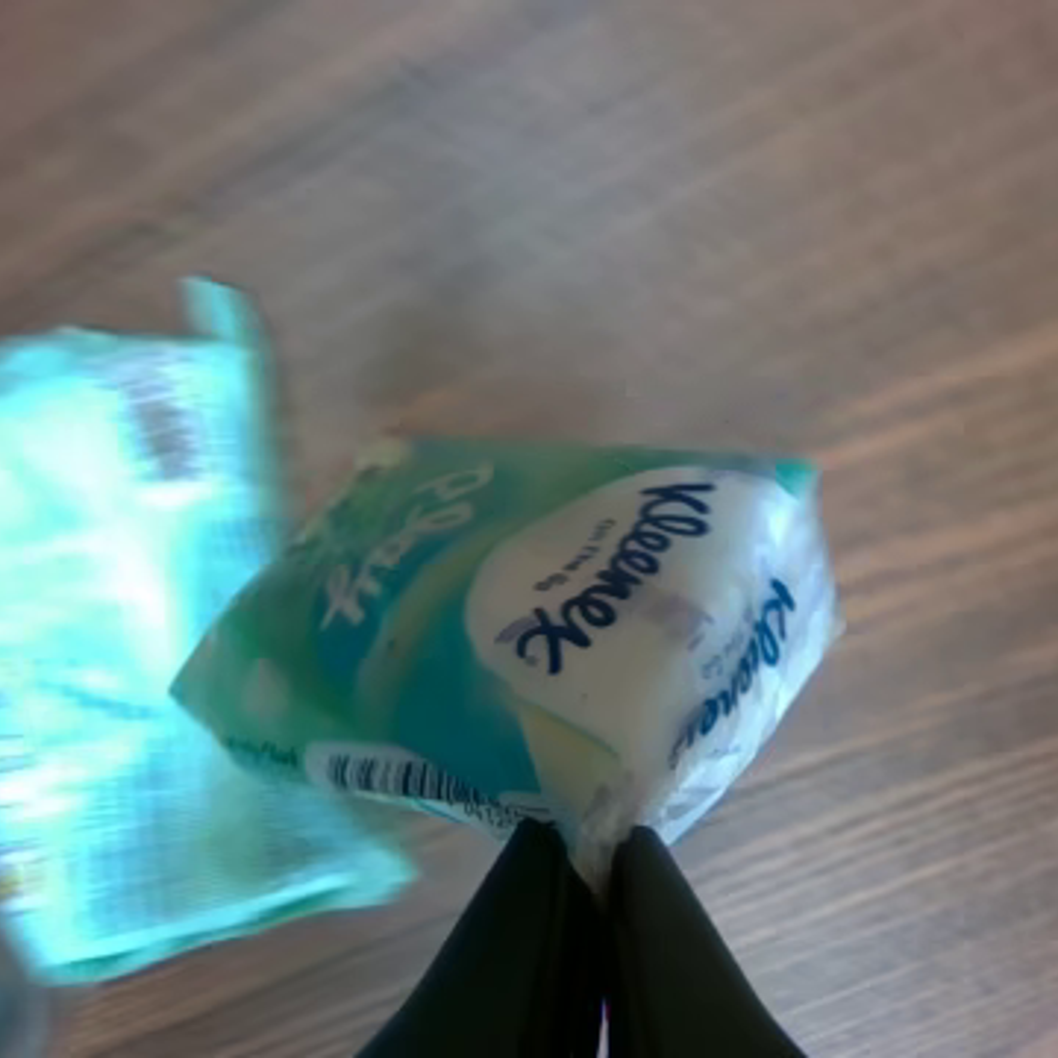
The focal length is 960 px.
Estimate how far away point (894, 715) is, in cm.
21.7
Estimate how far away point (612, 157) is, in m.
0.192
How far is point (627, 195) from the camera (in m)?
0.193
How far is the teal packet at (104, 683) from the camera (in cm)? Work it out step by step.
True span: about 12.2 cm
Edges: (9, 343), (179, 951)
Apparent span = sqrt((179 - 9)^2 + (951 - 343)^2) = 631 px
Distance from the camera = focal length * true span / apparent span = 960 * 12.2 / 631 = 18.6 cm
